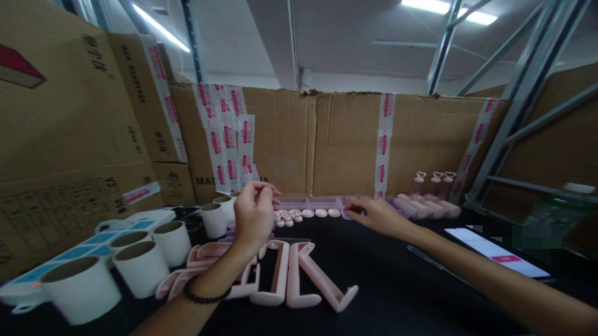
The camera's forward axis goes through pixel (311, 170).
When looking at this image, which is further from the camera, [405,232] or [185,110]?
[185,110]

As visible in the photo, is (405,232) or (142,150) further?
(142,150)

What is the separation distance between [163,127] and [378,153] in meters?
0.658

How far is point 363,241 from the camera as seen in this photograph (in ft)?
1.421

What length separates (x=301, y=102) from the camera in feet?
1.438

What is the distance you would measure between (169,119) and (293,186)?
43.7 centimetres

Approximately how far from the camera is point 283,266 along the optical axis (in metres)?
0.280

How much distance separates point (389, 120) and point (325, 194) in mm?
389

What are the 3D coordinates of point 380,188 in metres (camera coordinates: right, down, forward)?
(0.258, 0.090, 0.571)

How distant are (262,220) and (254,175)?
12.79 inches

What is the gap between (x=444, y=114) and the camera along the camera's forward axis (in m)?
0.493

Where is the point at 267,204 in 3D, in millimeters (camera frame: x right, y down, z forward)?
(-66, 68, 230)

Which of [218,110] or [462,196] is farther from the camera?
[462,196]

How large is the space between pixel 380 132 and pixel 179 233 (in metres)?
0.610

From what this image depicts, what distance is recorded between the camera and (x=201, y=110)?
421 mm

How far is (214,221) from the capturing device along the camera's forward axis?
35.2 cm

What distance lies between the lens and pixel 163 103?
407mm

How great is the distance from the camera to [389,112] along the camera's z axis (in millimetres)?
473

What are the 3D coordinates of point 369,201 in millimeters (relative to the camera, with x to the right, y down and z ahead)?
(117, 85, 308)

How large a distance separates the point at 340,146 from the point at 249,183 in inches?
13.51

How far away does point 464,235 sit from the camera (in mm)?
396

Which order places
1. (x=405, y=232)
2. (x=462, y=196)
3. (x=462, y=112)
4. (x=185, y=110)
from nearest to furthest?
(x=405, y=232), (x=185, y=110), (x=462, y=112), (x=462, y=196)

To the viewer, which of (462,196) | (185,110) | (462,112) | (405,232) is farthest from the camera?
(462,196)
